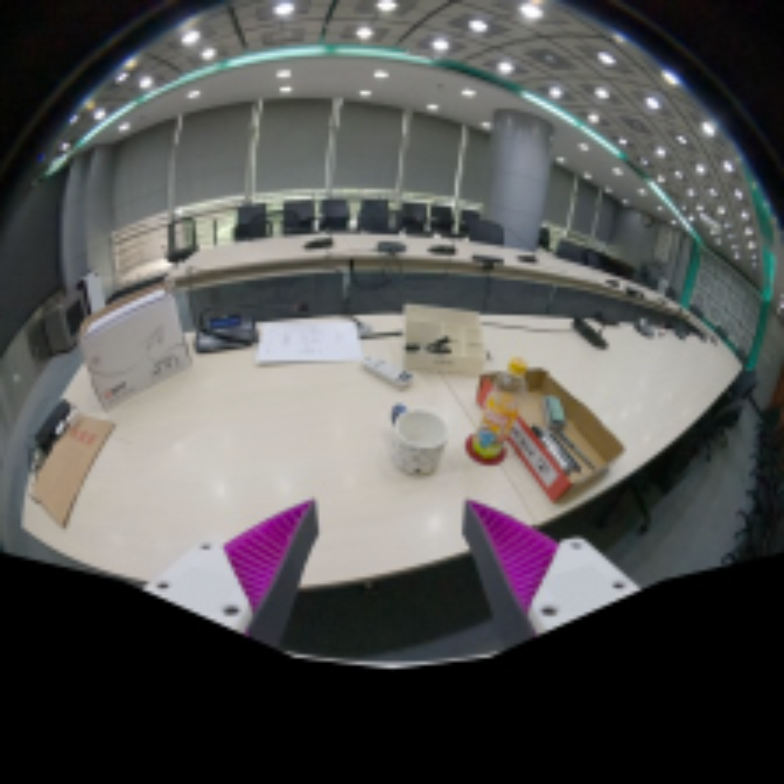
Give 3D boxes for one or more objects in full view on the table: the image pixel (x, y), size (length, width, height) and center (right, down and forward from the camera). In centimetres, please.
white mug: [418, 435]; [10.2, 9.6, 7.9]; [5.0, 9.5, 54.5] cm

